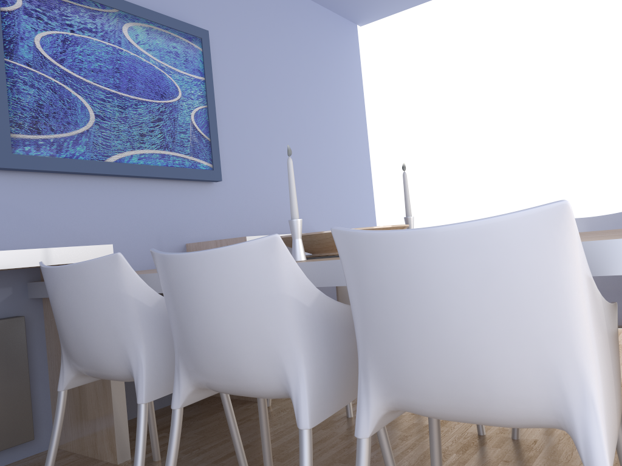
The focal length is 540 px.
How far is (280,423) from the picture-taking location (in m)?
2.35

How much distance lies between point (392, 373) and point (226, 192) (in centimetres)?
244

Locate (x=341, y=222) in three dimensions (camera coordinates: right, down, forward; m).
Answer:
(0.25, -0.08, 4.31)

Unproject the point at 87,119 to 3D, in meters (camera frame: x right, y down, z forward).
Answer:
(-1.04, -0.53, 2.51)

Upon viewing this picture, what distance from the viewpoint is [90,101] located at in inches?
99.8

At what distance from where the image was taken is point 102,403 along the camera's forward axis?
2.09 metres

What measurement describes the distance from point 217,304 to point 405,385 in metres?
0.46

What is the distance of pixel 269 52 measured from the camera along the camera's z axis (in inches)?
148

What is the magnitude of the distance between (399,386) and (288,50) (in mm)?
3374

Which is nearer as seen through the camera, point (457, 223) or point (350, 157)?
point (457, 223)

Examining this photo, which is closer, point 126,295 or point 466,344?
point 466,344

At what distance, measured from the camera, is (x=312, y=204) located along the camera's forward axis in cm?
401

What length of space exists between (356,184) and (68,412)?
9.62 ft

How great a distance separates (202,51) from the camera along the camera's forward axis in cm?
315

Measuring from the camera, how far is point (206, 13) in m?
3.30

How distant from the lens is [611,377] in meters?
0.93

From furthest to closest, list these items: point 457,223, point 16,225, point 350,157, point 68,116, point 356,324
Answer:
point 350,157, point 68,116, point 16,225, point 356,324, point 457,223

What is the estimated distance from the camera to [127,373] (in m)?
1.56

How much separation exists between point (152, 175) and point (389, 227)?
1507 millimetres

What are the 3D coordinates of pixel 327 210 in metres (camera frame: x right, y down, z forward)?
(0.13, -0.17, 4.17)

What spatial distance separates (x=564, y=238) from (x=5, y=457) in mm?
2276

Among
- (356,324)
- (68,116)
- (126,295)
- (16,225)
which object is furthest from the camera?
(68,116)

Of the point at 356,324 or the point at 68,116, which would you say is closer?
the point at 356,324
